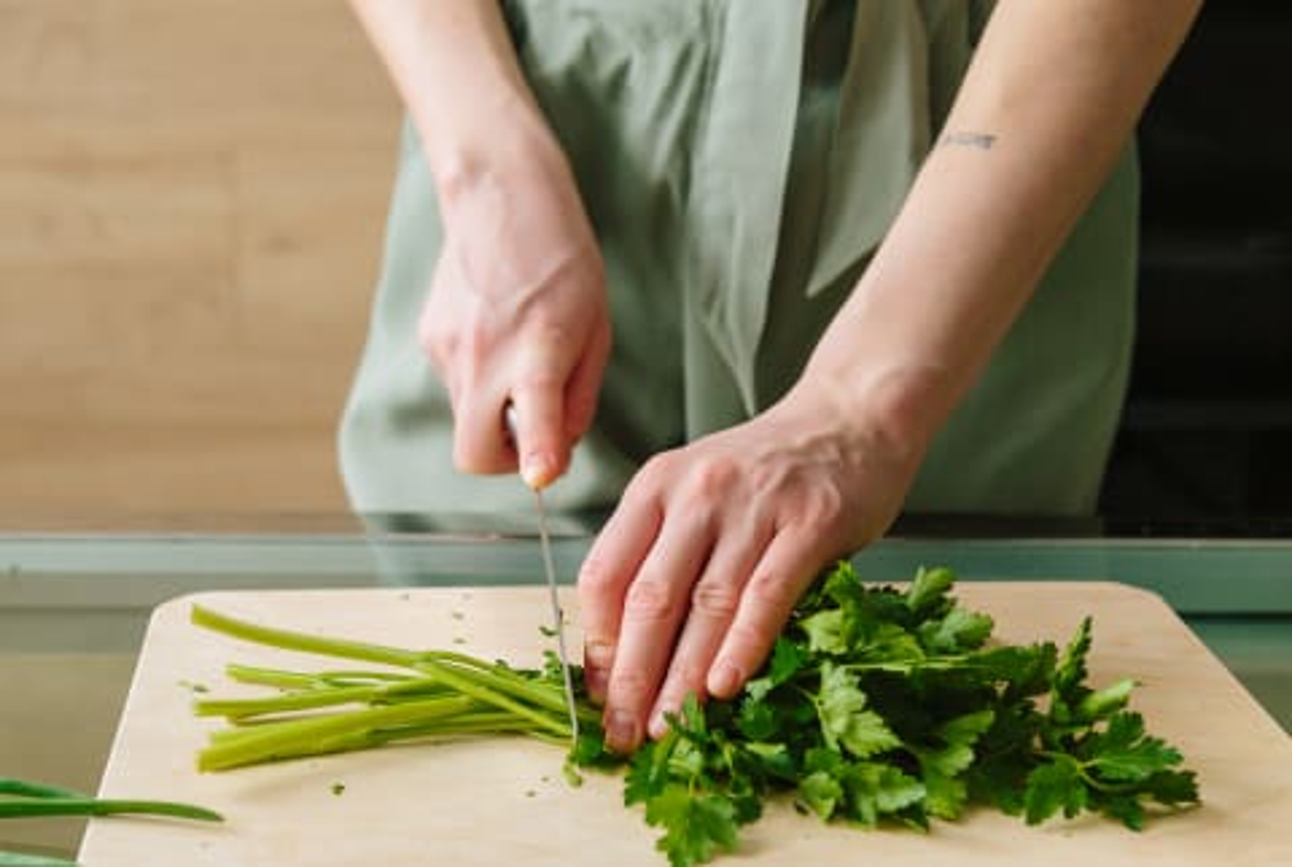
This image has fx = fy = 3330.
> How long would a straight line from the knife seen at (550, 585) to the parsley stem seen at (302, 639) be in metres?
0.09 m
> What's the z-distance of the parsley stem seen at (302, 639) from the camera in metres?
1.21 m
> Find the depth of the knife. Use metres.
1.23 m
> How far away from the viewer does the spot at pixel (461, 52) sit in metres?
1.35 m
> The spot at pixel (897, 157) — depth in metres?
1.37 m
> What's the z-distance of the spot at pixel (905, 300) from the camera in metres?
1.28 m
> Distance from camera to the spot at pixel (943, 310): does it exceed 0.5 m?
yes
